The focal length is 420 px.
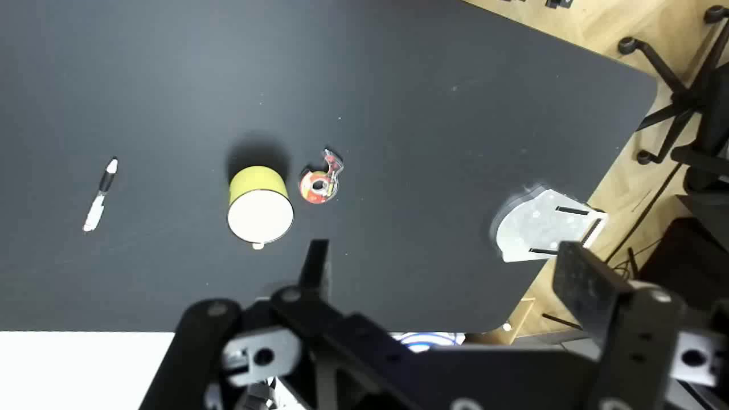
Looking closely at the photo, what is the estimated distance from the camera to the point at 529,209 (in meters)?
0.86

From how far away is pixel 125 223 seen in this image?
2.126 ft

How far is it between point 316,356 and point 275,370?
26 mm

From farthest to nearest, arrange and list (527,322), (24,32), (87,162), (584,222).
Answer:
(527,322), (584,222), (87,162), (24,32)

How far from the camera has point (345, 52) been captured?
0.60 metres

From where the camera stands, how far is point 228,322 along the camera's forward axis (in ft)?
0.33

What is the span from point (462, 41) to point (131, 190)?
547 mm

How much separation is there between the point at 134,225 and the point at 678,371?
70.2cm

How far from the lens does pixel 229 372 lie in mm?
102

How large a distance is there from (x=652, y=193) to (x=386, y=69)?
2.21 metres

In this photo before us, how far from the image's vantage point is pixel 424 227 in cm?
83.5

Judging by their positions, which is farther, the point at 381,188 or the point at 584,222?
the point at 584,222

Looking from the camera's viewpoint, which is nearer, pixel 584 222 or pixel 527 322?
pixel 584 222

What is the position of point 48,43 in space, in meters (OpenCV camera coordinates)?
(-0.378, -0.194, 0.496)

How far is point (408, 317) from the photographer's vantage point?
0.99 metres

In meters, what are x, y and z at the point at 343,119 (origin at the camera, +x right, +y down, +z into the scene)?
(-0.036, -0.138, 0.656)

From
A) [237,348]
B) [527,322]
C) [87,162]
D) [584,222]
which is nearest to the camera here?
[237,348]

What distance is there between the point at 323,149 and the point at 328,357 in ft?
1.97

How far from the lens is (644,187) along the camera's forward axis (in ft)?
7.19

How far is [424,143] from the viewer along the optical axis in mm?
726

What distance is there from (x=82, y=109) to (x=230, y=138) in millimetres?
185

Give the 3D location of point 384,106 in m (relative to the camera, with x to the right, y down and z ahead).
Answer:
(0.028, -0.160, 0.665)

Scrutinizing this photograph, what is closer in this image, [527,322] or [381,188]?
[381,188]
